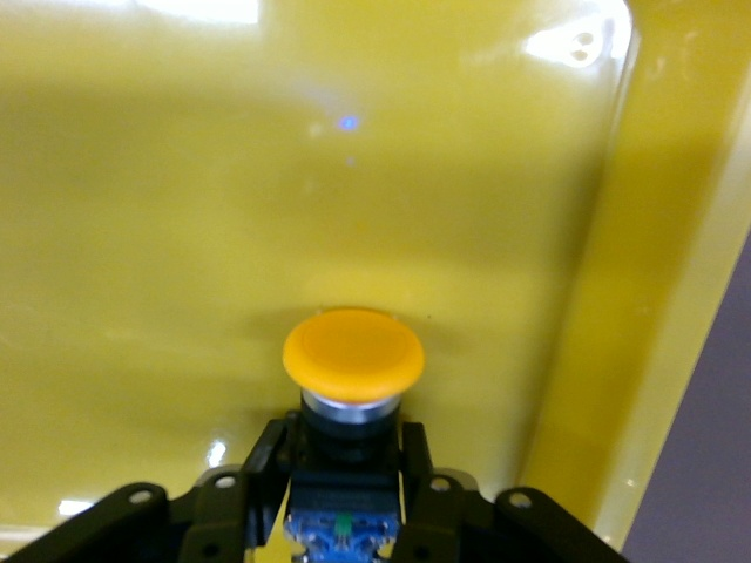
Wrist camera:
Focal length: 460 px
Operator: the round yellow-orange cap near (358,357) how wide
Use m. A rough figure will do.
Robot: 0.04 m
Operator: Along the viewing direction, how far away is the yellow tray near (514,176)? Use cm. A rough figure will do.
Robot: About 13 cm from the camera.
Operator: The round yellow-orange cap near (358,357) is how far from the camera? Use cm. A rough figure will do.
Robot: I'd estimate 12 cm.
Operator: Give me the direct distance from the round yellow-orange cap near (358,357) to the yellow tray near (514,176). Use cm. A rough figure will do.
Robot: I'd say 7 cm.
